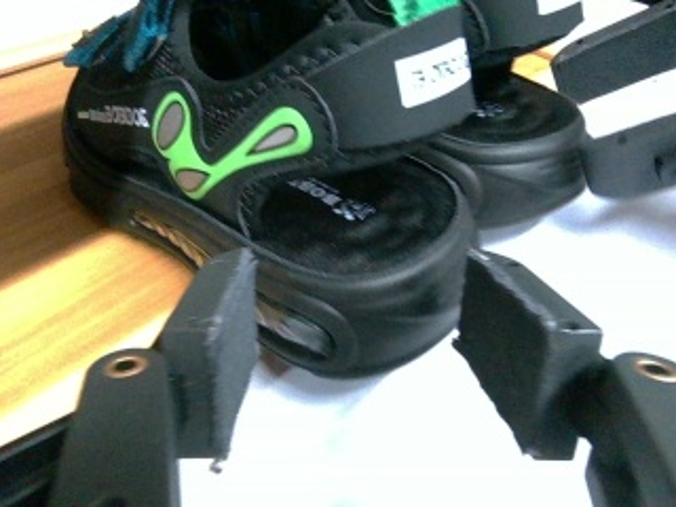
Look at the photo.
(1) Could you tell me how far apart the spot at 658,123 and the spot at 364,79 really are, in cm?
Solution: Approximately 10 centimetres.
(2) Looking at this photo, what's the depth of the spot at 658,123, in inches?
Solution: Approximately 5 inches.
